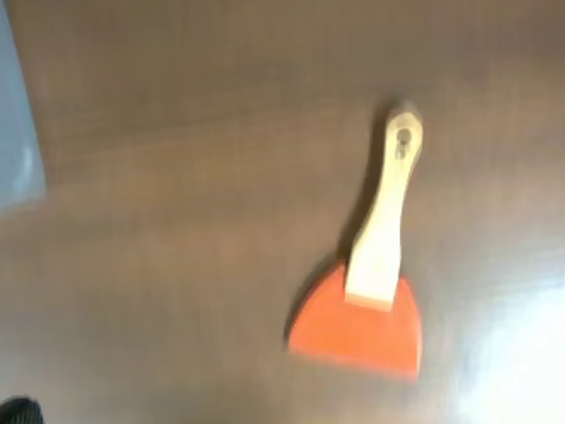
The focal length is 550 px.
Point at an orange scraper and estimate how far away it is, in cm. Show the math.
Pixel: (354, 329)
Endpoints: (351, 364), (402, 110)
Size in the image = √((402 - 351)² + (364 - 110)²) = 259 px
Physical size ≈ 18.8 cm
Depth = focal length · physical size / size in the image = 550 · 18.8 / 259 = 39.9 cm
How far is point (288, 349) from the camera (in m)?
0.41
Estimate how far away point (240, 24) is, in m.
0.39
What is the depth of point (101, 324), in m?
0.42
